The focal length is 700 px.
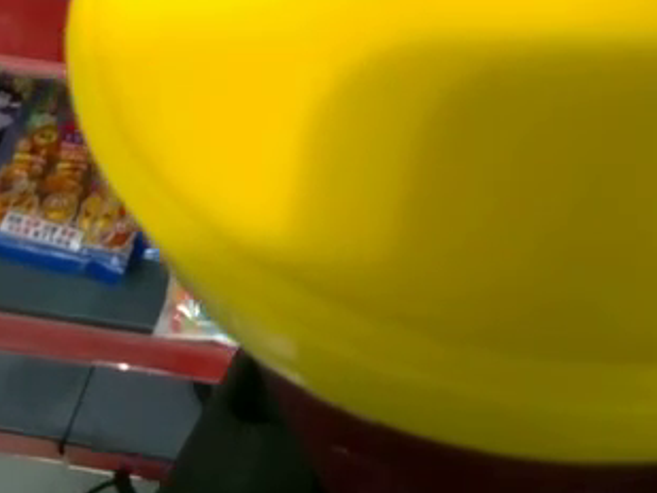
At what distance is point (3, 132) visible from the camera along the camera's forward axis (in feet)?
2.39

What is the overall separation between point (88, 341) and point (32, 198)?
0.14 m

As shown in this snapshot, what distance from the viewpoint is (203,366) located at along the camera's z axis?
648 millimetres

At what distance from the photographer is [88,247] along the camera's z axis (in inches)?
25.83

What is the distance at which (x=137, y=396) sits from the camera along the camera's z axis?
101.7cm

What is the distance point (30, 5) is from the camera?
0.27 meters

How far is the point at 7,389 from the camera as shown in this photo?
1.03 metres

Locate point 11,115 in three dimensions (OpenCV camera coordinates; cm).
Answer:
(-30.5, -12.8, 73.7)

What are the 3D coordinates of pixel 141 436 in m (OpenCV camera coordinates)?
(-0.247, 0.258, 0.994)

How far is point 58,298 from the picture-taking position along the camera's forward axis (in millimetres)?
661

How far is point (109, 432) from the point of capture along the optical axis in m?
1.00

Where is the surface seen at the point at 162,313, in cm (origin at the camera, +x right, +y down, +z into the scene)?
(-14.3, 6.0, 64.8)

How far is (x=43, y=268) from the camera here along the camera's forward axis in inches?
26.43
